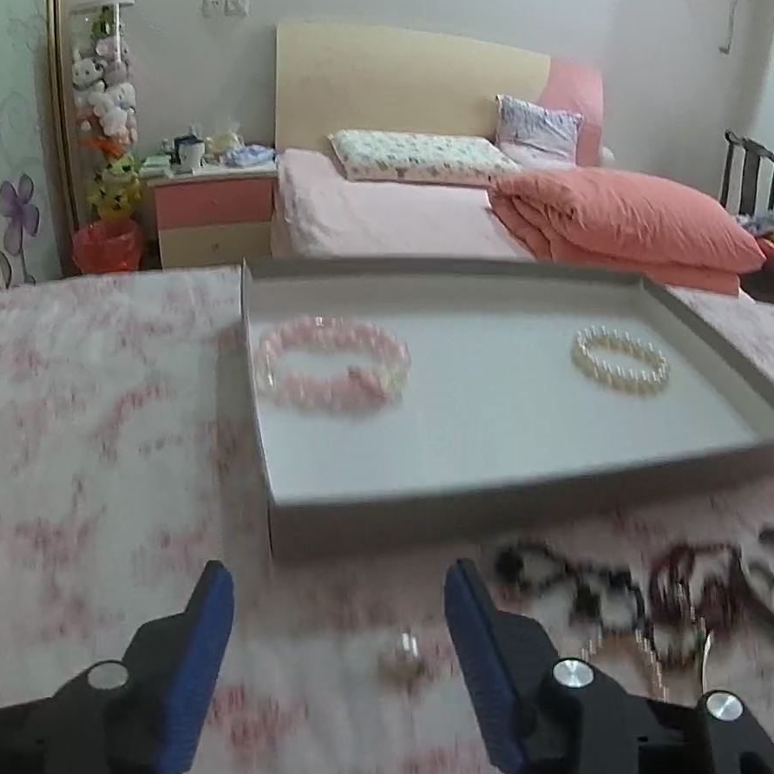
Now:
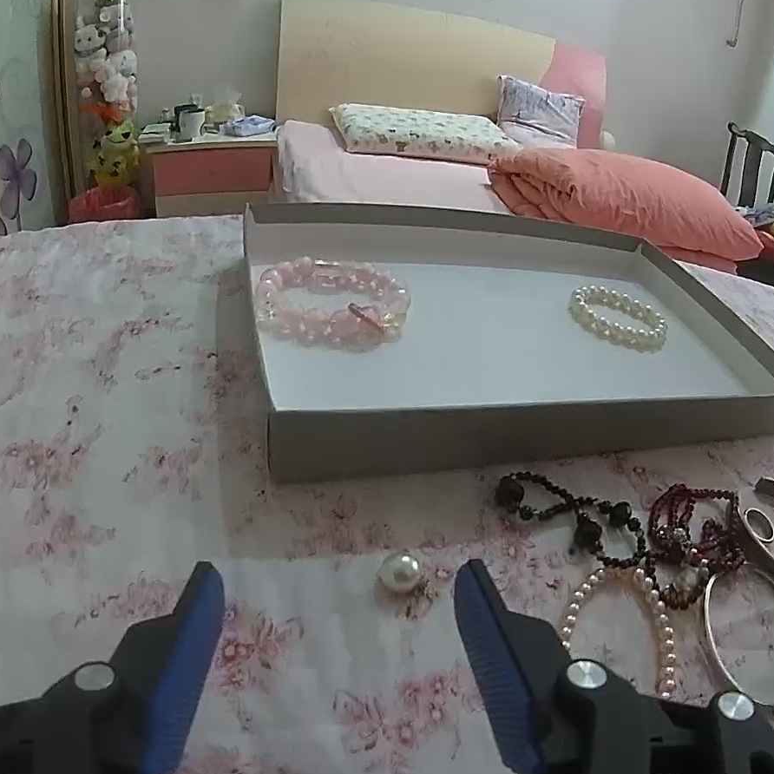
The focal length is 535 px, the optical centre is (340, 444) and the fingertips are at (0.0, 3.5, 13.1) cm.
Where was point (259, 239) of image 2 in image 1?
[257, 298]
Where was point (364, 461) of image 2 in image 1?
[364, 541]
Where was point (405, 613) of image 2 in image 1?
[406, 691]
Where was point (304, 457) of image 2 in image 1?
[304, 541]
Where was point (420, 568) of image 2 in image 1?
[420, 648]
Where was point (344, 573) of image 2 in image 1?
[347, 652]
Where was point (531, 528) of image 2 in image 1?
[530, 599]
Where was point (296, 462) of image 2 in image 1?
[297, 545]
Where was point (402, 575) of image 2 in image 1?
[403, 658]
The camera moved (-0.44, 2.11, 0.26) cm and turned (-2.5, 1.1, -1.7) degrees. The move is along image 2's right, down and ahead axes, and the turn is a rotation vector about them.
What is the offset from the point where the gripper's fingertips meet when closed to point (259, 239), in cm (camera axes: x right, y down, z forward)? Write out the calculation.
In image 1: (257, 298)
Lens distortion: too large to triangulate
Depth ≈ 31.8 cm
Right of the camera ≈ -5.1 cm
Down from the camera ≈ -12.9 cm
From the fingertips = (right, down, depth) - fingertips = (-5.1, -12.9, 31.8) - (0.0, 3.5, 13.1) = (-5.1, -16.4, 18.7) cm
Between the fingers? no
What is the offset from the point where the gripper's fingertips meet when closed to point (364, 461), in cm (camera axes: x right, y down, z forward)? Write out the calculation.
In image 1: (364, 541)
Lens distortion: small
With the camera's turn undone = (364, 541) rotated by (2.5, -1.1, 1.7) degrees = (351, 518)
Disparity in y = 518 - 461 = 57 px
Pixels from centre = 518 - 444 = 74 px
Depth = (focal length · move down - pixels from centre · move ahead) / disparity = (535 · 2.11 - 74 · 0.26) / 57 = (1128.85 - 19.24) / 57 = 1109.61 / 57 = 19.5 cm
Right of the camera = (x - centre x) · depth / focal length = (364 - 340) · 19.5 / 535 = 0.9 cm
Down from the camera = (y - centre y) · depth / focal length = (461 - 444) · 19.5 / 535 = 0.6 cm
From the fingertips = (right, down, depth) - fingertips = (0.9, 0.6, 19.5) - (0.0, 3.5, 13.1) = (0.9, -2.9, 6.4) cm
Between the fingers? no
